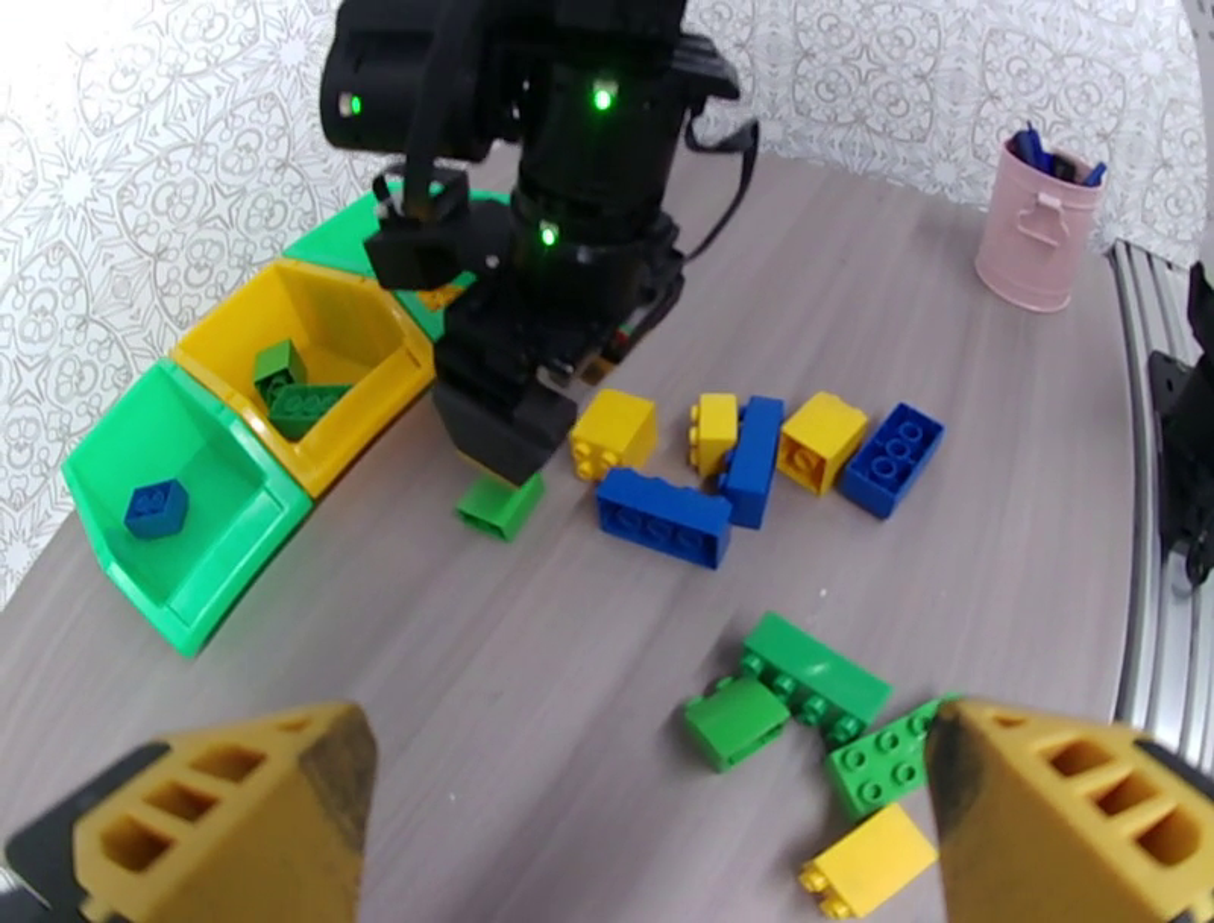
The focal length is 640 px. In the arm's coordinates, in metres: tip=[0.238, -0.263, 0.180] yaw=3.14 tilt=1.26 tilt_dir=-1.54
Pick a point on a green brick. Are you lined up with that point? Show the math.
Green brick: at (730, 723)
Spot straight below the gripper: (675, 858)
Error right in the picture ≈ 0.024 m
Error up in the picture ≈ 0.052 m
Picture right, in the arm's axes = (cos(yaw), sin(yaw)) = (cos(3.14), sin(3.14)) = (-1.000, 0.002)
Picture up, in the arm's axes = (-sin(yaw), cos(yaw)) = (-0.002, -1.000)
Move = error right · picture right + error up · picture up = 0.024 · (-1.000, 0.002) + 0.052 · (-0.002, -1.000) = (-0.024, -0.052) m
New position = tip + move = (0.238, -0.263) + (-0.024, -0.052) = (0.214, -0.315) m
Distance to move = √((-0.024)² + (-0.052)²) = 0.057 m
Lined up (within 0.02 m)? 0.057 ≥ 0.02, so no
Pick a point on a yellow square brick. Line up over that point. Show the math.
Yellow square brick: at (613, 434)
Spot straight below the gripper: (675, 858)
Error right in the picture ≈ -0.023 m
Error up in the picture ≈ 0.205 m
Picture right, in the arm's axes = (cos(yaw), sin(yaw)) = (cos(3.14), sin(3.14)) = (-1.000, 0.002)
Picture up, in the arm's axes = (-sin(yaw), cos(yaw)) = (-0.002, -1.000)
Move = error right · picture right + error up · picture up = -0.023 · (-1.000, 0.002) + 0.205 · (-0.002, -1.000) = (0.023, -0.205) m
New position = tip + move = (0.238, -0.263) + (0.023, -0.205) = (0.261, -0.468) m
Distance to move = √(0.023² + (-0.205)²) = 0.206 m
Lined up already (within 0.02 m)? 0.206 ≥ 0.02, so no
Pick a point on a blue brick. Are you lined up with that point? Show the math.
Blue brick: at (663, 516)
Spot straight below the gripper: (675, 858)
Error right in the picture ≈ 0.001 m
Error up in the picture ≈ 0.151 m
Picture right, in the arm's axes = (cos(yaw), sin(yaw)) = (cos(3.14), sin(3.14)) = (-1.000, 0.002)
Picture up, in the arm's axes = (-sin(yaw), cos(yaw)) = (-0.002, -1.000)
Move = error right · picture right + error up · picture up = 0.001 · (-1.000, 0.002) + 0.151 · (-0.002, -1.000) = (-0.001, -0.151) m
New position = tip + move = (0.238, -0.263) + (-0.001, -0.151) = (0.237, -0.414) m
Distance to move = √((-0.001)² + (-0.151)²) = 0.151 m
Lined up (within 0.02 m)? 0.151 ≥ 0.02, so no
